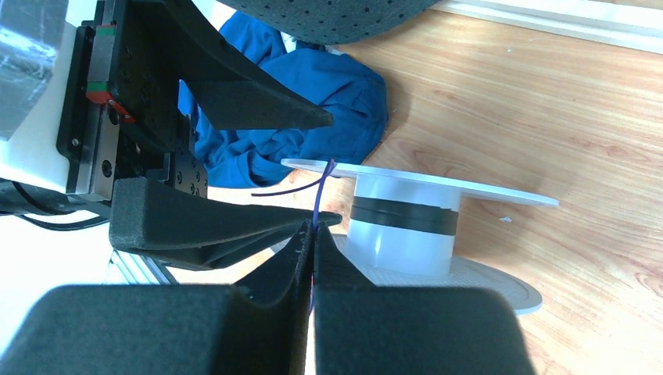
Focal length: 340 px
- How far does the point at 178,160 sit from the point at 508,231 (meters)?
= 0.287
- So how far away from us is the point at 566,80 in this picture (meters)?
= 0.294
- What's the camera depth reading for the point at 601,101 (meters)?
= 0.279
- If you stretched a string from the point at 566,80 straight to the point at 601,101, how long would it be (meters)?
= 0.033
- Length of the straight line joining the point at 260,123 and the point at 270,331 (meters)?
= 0.176
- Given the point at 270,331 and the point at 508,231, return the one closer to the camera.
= point at 270,331
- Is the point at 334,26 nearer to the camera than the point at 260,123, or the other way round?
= point at 260,123
